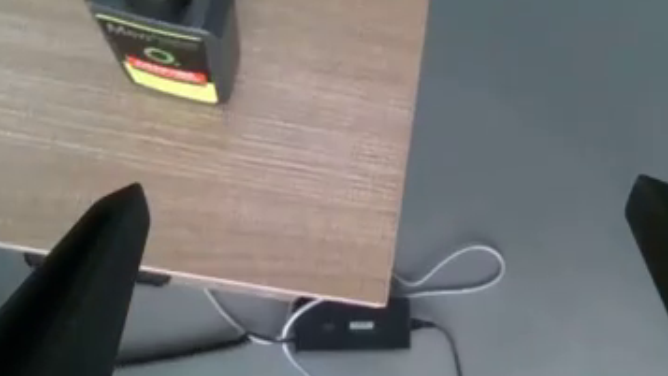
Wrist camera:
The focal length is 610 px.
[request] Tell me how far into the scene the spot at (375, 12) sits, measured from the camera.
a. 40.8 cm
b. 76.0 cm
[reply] a. 40.8 cm
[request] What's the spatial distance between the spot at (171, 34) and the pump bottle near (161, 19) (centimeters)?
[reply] 1.0 cm.
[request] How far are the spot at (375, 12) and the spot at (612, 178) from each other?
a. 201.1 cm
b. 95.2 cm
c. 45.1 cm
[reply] b. 95.2 cm
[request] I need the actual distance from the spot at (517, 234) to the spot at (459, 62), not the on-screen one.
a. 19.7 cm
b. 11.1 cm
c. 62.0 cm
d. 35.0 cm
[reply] d. 35.0 cm
